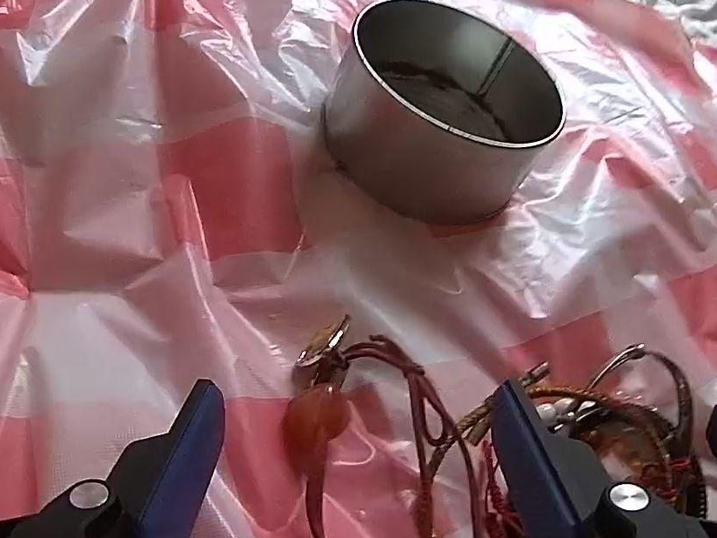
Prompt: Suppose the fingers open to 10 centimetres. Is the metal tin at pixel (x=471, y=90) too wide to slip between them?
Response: No

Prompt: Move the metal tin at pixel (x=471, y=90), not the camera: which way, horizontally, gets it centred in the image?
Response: Left

